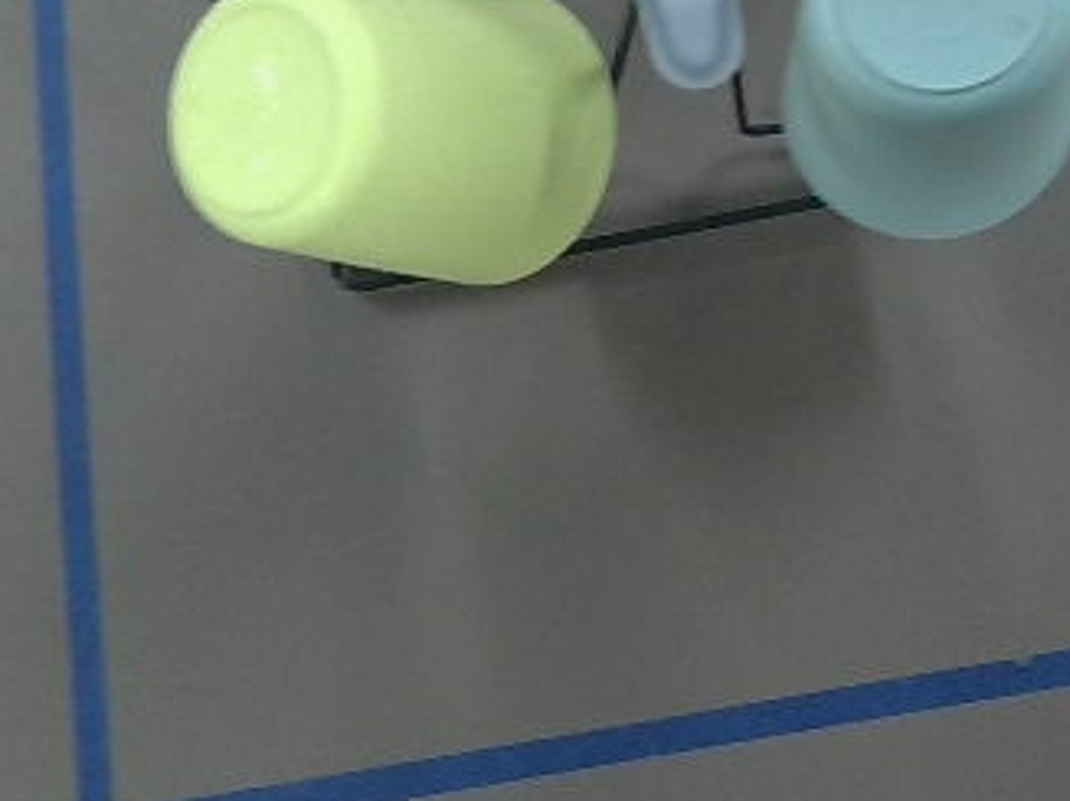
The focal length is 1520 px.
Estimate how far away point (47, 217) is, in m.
0.477
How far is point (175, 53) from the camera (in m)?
0.485
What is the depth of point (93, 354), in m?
0.467
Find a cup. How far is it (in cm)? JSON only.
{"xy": [391, 125], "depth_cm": 31.2}
